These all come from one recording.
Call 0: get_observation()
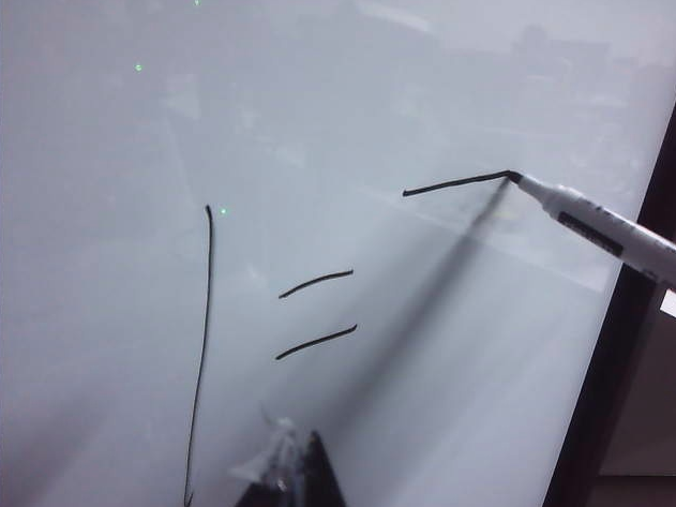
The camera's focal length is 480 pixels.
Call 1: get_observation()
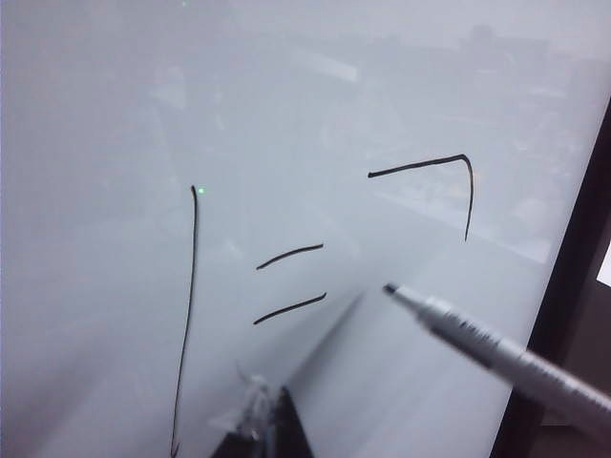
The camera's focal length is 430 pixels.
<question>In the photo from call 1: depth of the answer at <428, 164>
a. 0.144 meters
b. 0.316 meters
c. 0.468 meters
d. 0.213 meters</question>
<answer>d</answer>
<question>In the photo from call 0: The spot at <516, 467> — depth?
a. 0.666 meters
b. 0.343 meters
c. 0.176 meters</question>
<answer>b</answer>
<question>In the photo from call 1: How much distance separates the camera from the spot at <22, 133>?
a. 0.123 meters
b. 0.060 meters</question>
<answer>a</answer>
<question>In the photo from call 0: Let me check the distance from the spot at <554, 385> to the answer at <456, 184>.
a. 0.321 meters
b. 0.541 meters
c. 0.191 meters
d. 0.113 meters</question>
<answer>c</answer>
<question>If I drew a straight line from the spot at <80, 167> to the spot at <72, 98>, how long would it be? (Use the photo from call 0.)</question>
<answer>0.018 meters.</answer>
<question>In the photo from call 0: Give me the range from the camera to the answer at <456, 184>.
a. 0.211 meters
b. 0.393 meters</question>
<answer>a</answer>
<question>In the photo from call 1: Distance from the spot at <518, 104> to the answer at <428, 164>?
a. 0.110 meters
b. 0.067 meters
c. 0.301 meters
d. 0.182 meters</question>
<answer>b</answer>
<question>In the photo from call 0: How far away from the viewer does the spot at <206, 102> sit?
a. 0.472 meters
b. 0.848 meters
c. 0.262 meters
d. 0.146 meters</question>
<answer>d</answer>
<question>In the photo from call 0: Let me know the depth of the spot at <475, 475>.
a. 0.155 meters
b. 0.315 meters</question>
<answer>b</answer>
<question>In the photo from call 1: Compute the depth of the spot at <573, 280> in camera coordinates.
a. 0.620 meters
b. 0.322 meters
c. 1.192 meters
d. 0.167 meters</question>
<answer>b</answer>
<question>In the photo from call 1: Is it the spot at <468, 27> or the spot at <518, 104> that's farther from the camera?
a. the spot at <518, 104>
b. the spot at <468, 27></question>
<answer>a</answer>
